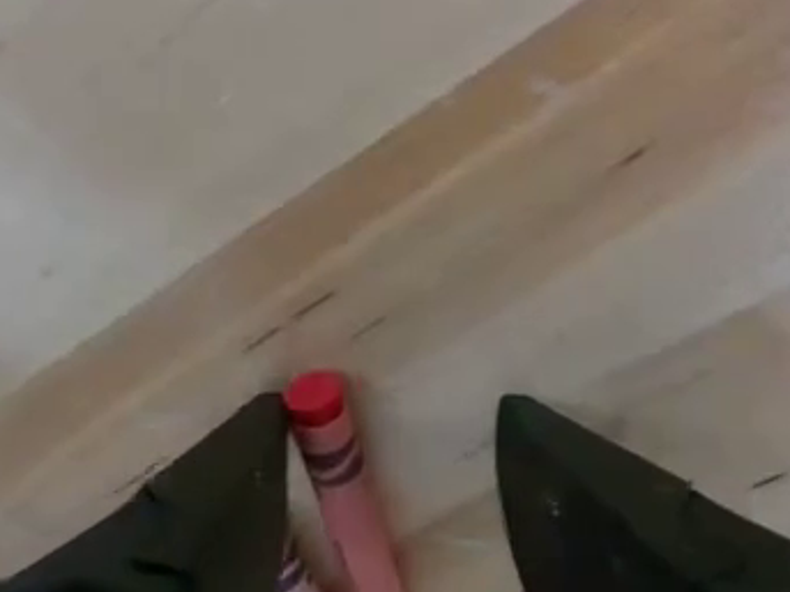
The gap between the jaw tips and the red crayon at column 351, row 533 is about 0.017 metres.
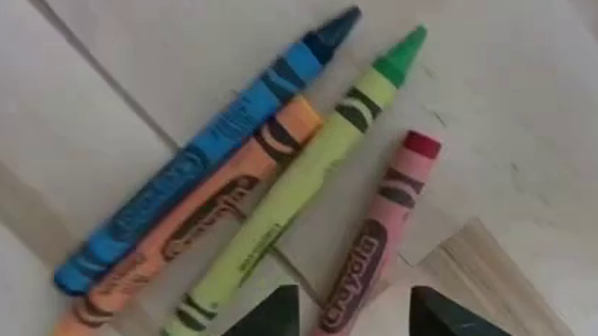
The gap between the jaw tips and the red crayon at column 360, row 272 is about 0.011 metres.
